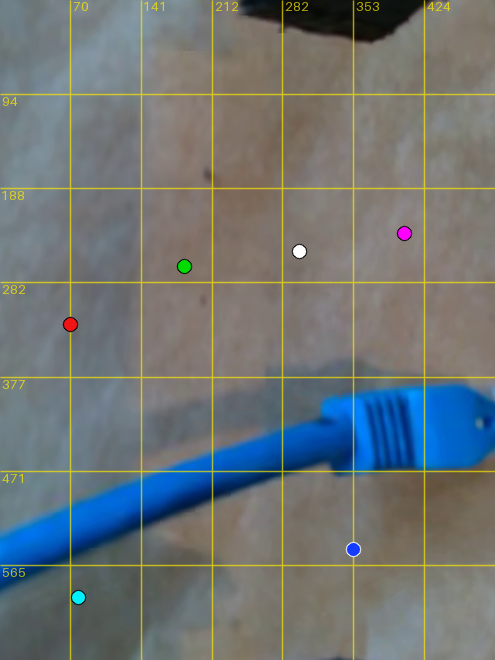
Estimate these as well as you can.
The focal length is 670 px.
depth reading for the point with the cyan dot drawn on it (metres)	0.098
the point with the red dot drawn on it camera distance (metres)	0.100
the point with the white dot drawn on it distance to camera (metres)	0.115
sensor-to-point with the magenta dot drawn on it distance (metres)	0.120
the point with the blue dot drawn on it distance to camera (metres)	0.115
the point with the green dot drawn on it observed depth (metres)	0.107
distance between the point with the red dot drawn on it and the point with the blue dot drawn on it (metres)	0.060
